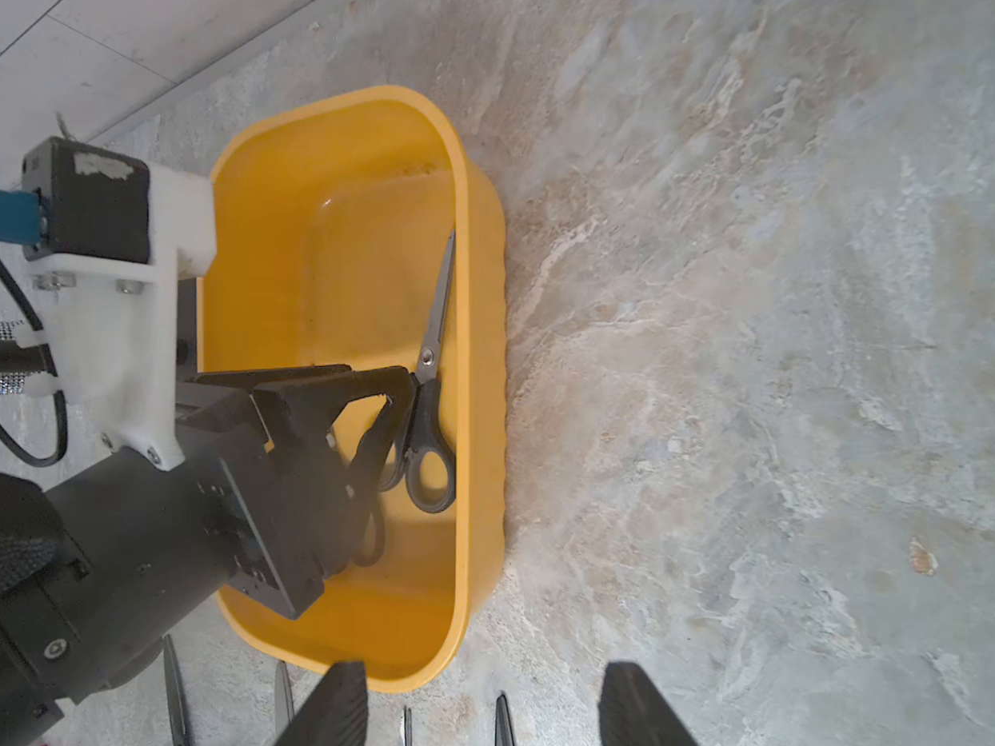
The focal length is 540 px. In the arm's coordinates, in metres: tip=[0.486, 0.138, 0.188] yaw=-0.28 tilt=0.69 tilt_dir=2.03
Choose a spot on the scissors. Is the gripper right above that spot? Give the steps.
Scissors: pixel (421, 438)
Spot straight below the gripper: (666, 507)
Offset right in the image ≈ -0.121 m
Offset up in the image ≈ 0.026 m
Image right, in the arm's axes = (cos(yaw), sin(yaw)) = (cos(-0.28), sin(-0.28)) = (0.961, -0.276)
Image up, in the arm's axes = (-sin(yaw), cos(yaw)) = (0.276, 0.961)
Move = offset right * image right + offset up * image up = -0.121 * (0.961, -0.276) + 0.026 * (0.276, 0.961) = (-0.109, 0.058) m
New position = tip + move = (0.486, 0.138) + (-0.109, 0.058) = (0.377, 0.196) m
Length of the move = sqrt((-0.109)^2 + 0.058^2) = 0.123 m
Lined up (within 0.02 m)? 0.123 >= 0.02, so no
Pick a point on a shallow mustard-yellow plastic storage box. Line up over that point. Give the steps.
Shallow mustard-yellow plastic storage box: pixel (347, 181)
Spot straight below the gripper: (666, 507)
Offset right in the image ≈ -0.176 m
Offset up in the image ≈ 0.163 m
Image right, in the arm's axes = (cos(yaw), sin(yaw)) = (cos(-0.28), sin(-0.28)) = (0.961, -0.276)
Image up, in the arm's axes = (-sin(yaw), cos(yaw)) = (0.276, 0.961)
Move = offset right * image right + offset up * image up = -0.176 * (0.961, -0.276) + 0.163 * (0.276, 0.961) = (-0.124, 0.205) m
New position = tip + move = (0.486, 0.138) + (-0.124, 0.205) = (0.362, 0.343) m
Length of the move = sqrt((-0.124)^2 + 0.205^2) = 0.240 m
Lined up before moving (within 0.02 m)? 0.240 >= 0.02, so no
